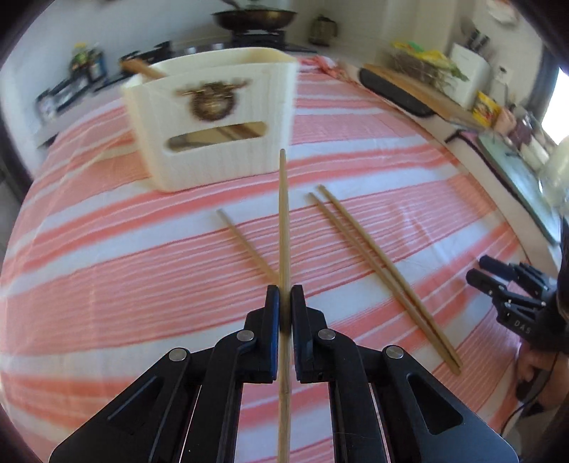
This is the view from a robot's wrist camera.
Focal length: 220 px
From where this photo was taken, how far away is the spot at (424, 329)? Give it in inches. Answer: about 6.0 in
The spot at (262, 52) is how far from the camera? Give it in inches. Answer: about 8.1 in
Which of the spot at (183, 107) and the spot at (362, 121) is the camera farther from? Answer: the spot at (362, 121)
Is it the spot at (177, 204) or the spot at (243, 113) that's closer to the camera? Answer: the spot at (243, 113)
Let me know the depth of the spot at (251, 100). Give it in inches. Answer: about 6.4 in
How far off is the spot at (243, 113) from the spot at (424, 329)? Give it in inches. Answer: about 9.8 in
